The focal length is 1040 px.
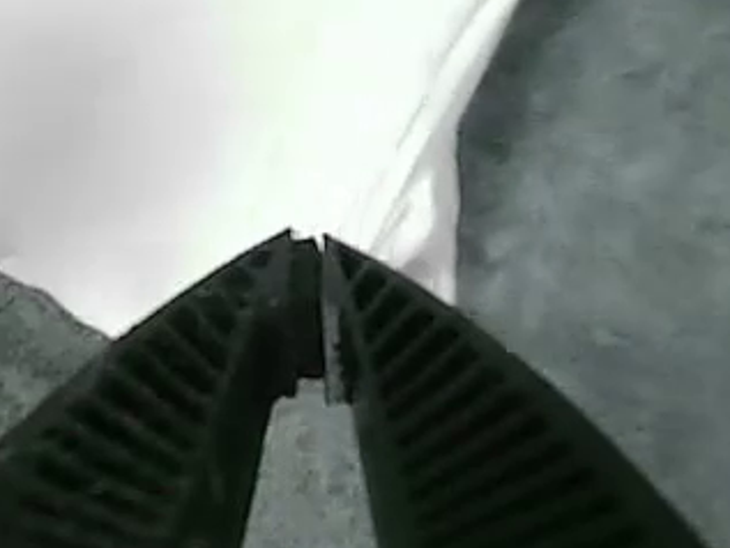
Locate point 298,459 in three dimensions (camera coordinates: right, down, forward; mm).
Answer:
(-15, 40, 235)

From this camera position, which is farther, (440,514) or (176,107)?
(176,107)

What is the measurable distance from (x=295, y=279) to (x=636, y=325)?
11.1cm

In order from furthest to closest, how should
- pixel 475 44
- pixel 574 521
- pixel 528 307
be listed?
pixel 528 307 > pixel 475 44 > pixel 574 521

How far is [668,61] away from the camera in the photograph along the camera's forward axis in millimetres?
192

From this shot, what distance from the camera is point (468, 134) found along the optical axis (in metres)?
0.199

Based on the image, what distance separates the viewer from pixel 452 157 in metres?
0.198

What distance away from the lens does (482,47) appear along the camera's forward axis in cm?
18.6

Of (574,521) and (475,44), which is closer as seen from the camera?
(574,521)

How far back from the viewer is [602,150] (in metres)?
0.200

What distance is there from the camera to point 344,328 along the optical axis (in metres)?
0.119

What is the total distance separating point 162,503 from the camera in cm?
9.3

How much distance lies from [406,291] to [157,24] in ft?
0.303

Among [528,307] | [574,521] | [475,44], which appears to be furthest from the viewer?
[528,307]

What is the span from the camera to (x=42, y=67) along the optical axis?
7.51 inches

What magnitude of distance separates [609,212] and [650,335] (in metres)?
0.030

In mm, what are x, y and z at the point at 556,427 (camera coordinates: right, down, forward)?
(18, 14, 100)

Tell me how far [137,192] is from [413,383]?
4.35 inches

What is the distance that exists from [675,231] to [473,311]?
0.043 m

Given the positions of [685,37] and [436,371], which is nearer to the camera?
[436,371]

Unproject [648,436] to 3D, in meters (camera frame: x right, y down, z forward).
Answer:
(0.061, 0.035, 0.232)

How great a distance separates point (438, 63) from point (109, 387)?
10.2 centimetres

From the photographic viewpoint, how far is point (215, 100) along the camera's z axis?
194 millimetres
